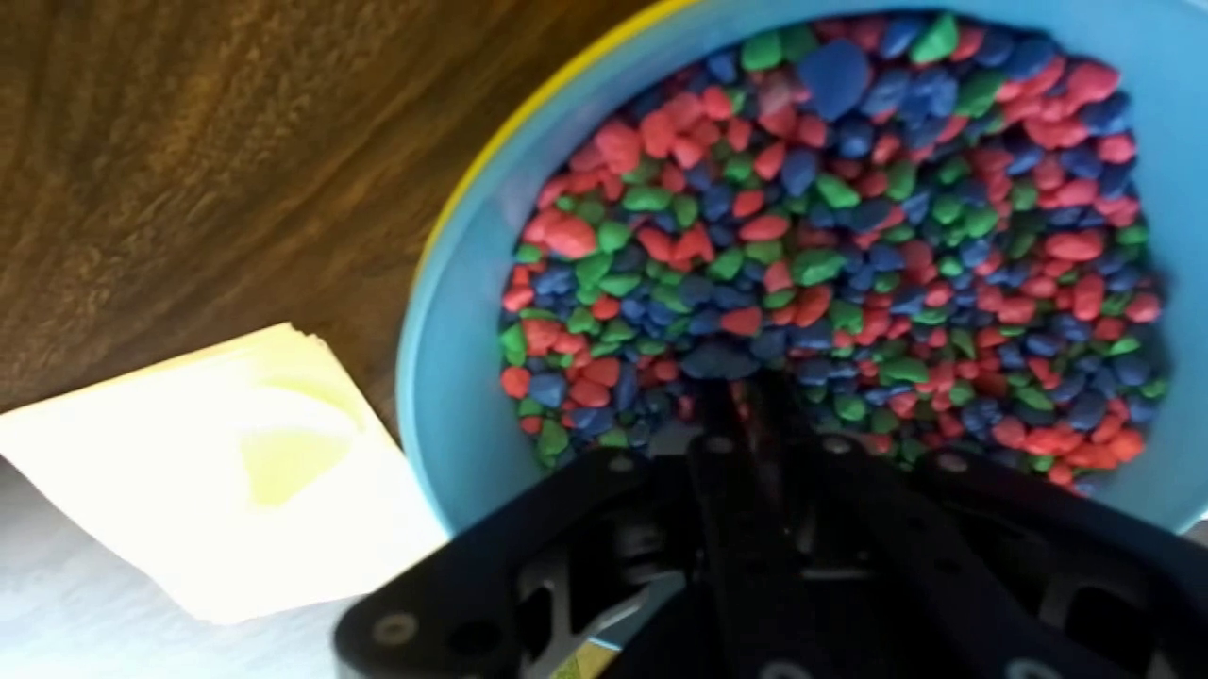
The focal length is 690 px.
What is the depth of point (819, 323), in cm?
15.2
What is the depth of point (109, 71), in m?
0.16
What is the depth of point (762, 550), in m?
0.09
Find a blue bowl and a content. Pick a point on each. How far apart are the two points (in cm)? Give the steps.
Blue bowl: at (463, 376), depth ≈ 14.5 cm
Content: at (830, 256), depth ≈ 13.9 cm
Difference in the image plane ≈ 7.9 cm
Depth difference = 14.5 - 13.9 = 0.6 cm
Distance = √(difference in the image plane² + depth difference²) = √(7.9² + 0.6²) = 7.9 cm
